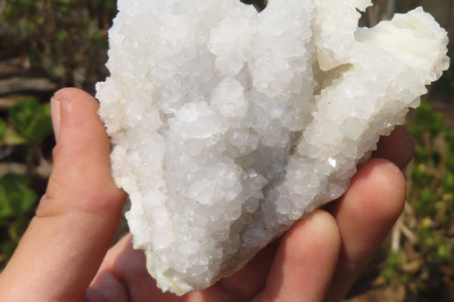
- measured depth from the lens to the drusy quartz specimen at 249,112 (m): 0.216
